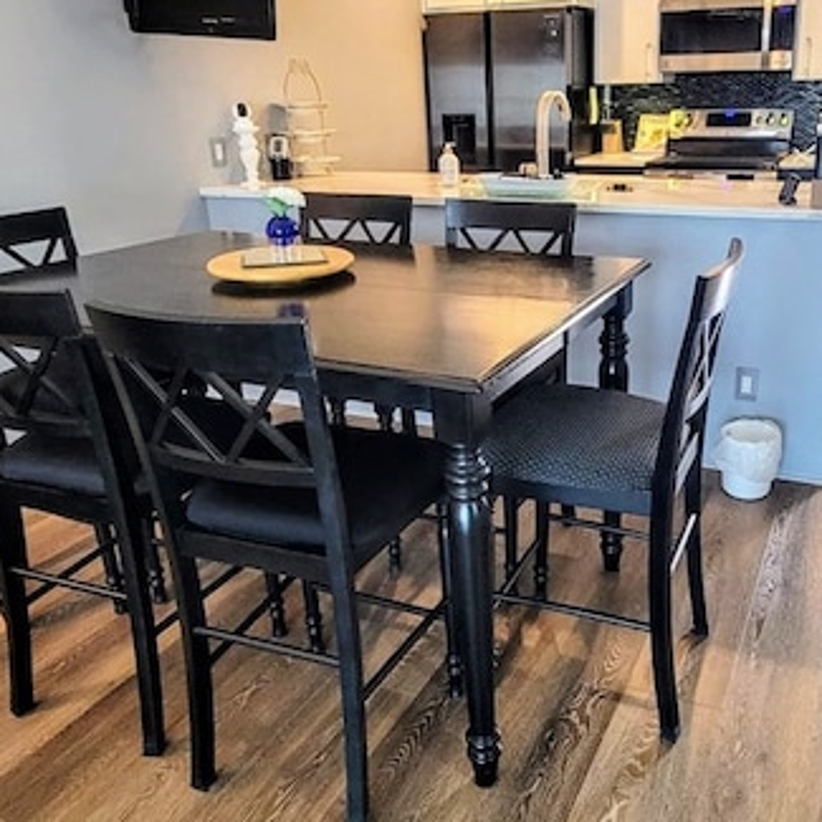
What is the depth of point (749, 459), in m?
2.78
